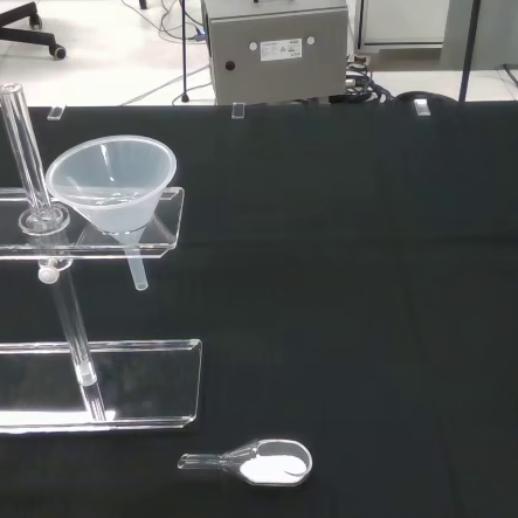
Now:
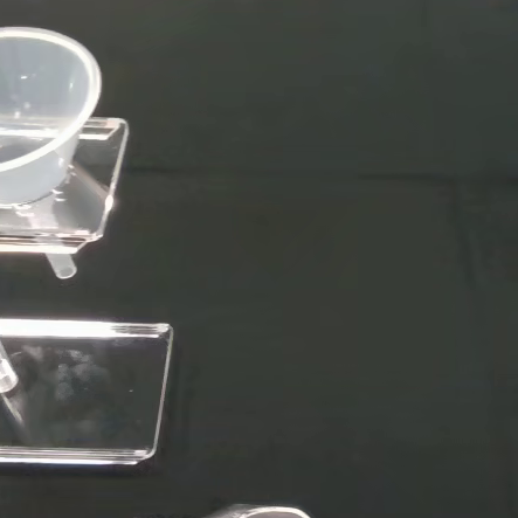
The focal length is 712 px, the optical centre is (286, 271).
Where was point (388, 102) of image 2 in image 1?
[349, 193]
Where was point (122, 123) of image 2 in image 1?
[181, 189]
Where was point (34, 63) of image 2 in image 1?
[134, 155]
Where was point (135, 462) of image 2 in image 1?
[182, 425]
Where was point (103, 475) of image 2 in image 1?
[159, 435]
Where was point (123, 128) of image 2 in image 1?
[181, 192]
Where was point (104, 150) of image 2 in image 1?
[172, 205]
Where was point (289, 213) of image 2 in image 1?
[280, 268]
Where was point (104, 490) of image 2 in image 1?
[163, 443]
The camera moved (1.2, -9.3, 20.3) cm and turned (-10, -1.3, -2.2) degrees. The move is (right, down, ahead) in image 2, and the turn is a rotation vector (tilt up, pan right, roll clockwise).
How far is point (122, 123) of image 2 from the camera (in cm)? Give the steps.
In image 1: (181, 189)
Lens distortion: small
Without the rotation = (181, 189) rotated by (10, 1.3, 2.2) degrees = (200, 56)
Disparity in x = 200 − 122 = 78 px
Pixels from centre = 200 − 286 = -86 px
Depth = (focal length × move right − pixels from centre × move ahead) ÷ disparity = (712 × 1.2 − (-86) × 20.3) ÷ 78 = (854.4 − (-1745.8)) ÷ 78 = 2600.2 ÷ 78 = 33.3 cm
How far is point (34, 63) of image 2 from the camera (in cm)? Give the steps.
In image 1: (134, 155)
Lens distortion: small
Without the rotation = (134, 155) rotated by (10, 1.3, 2.2) degrees = (151, 17)
Disparity in x = 151 − 34 = 117 px
Pixels from centre = 151 − 286 = -135 px
Depth = (focal length × move right − pixels from centre × move ahead) ÷ disparity = (712 × 1.2 − (-135) × 20.3) ÷ 117 = (854.4 − (-2740.5)) ÷ 117 = 3594.9 ÷ 117 = 30.7 cm
